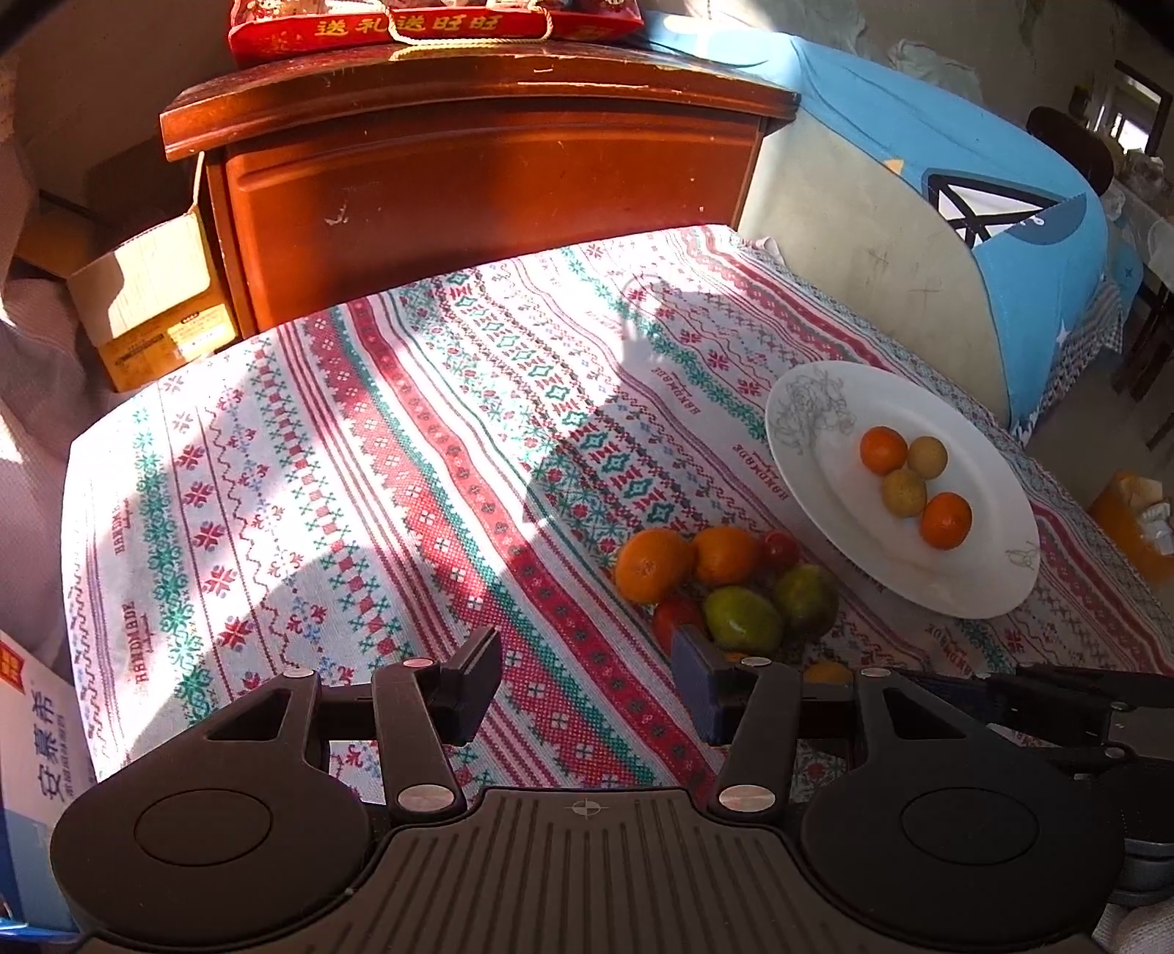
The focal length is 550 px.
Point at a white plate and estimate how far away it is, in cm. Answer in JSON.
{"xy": [821, 409], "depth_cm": 31.4}
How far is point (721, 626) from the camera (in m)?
0.202
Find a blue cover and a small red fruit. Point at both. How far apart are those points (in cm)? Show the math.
Blue cover: at (1033, 282), depth ≈ 27.6 cm
Small red fruit: at (670, 607), depth ≈ 20.8 cm
Gap in the image plane ≈ 35.7 cm
Depth gap = 27.6 - 20.8 = 6.8 cm
Distance = √(gap in the image plane² + depth gap²) = √(35.7² + 6.8²) = 36.3 cm
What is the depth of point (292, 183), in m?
0.236
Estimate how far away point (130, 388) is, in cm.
34.8
